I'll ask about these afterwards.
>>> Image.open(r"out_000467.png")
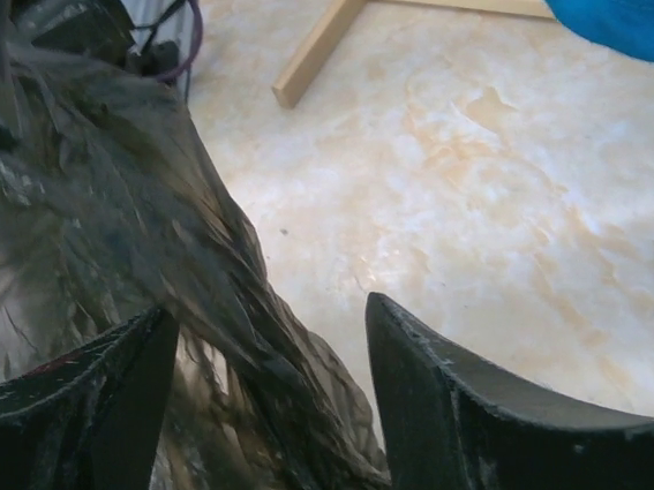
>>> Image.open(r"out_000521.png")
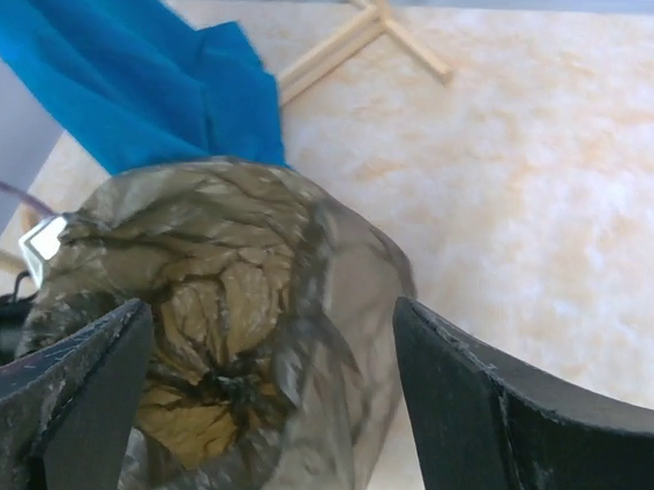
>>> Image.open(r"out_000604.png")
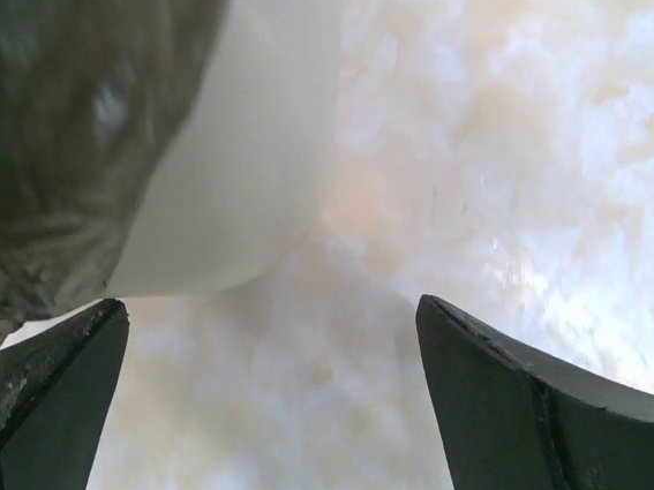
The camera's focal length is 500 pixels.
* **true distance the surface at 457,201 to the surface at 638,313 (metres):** 0.068
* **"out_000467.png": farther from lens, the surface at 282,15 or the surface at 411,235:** surface at 282,15
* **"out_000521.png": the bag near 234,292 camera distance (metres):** 0.277
